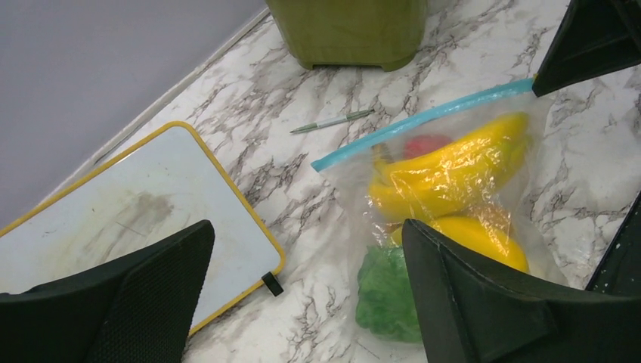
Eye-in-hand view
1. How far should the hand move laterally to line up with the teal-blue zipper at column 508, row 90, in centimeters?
Right by 18.7 cm.
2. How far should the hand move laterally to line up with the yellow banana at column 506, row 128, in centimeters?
Right by 18.2 cm.
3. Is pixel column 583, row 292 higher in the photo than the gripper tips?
No.
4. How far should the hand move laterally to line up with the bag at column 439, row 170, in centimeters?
Right by 12.0 cm.
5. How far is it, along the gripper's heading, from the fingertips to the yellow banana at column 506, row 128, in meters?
About 0.156 m.
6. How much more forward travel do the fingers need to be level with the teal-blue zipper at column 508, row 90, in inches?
About 7.4 in.
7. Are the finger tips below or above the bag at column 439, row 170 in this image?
Below.
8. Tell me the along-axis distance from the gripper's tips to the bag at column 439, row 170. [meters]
About 0.130 m.
